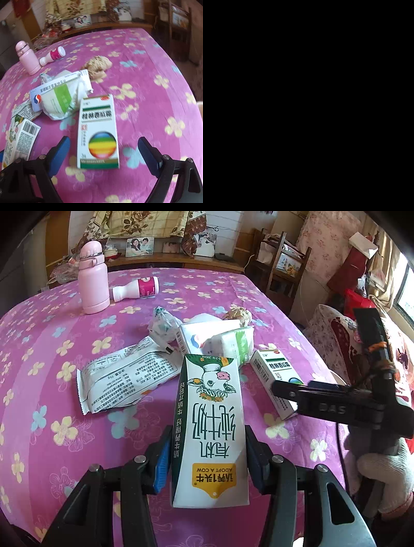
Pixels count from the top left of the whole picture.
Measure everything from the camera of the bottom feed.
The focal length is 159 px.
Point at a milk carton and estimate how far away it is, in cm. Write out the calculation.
Pixel: (210, 425)
Edges: (172, 432), (244, 428)
Span in the image = √((244 - 172)² + (432 - 428)²) = 72 px
True span ≈ 4.8 cm
Depth = focal length × true span / span in the image = 159 × 4.8 / 72 = 10.6 cm
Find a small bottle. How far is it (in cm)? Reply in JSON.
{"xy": [137, 288], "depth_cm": 28.2}
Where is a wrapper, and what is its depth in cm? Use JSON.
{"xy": [124, 381], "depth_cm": 15.0}
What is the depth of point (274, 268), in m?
0.995
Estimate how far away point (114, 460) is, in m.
0.125
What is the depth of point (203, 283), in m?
0.446
